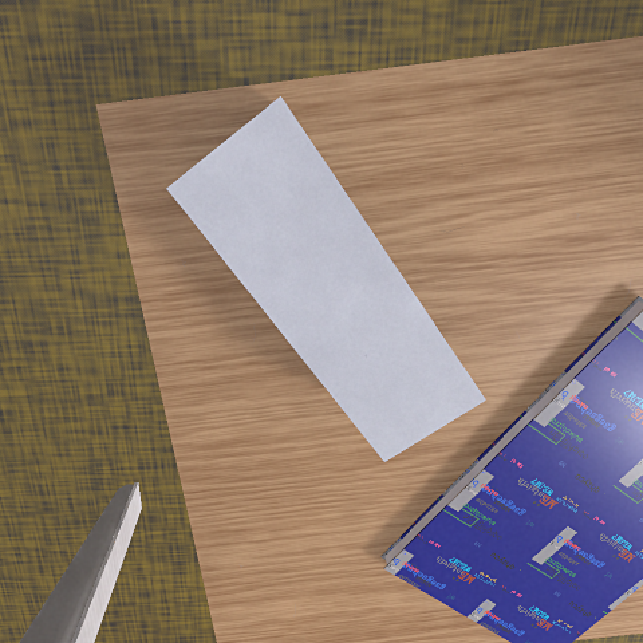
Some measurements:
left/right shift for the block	left 9 millimetres
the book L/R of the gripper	right
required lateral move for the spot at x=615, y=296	right
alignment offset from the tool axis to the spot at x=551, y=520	right 131 millimetres, then down 152 millimetres
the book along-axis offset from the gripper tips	155 millimetres
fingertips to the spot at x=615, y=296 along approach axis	168 millimetres
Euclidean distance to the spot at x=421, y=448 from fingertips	205 millimetres
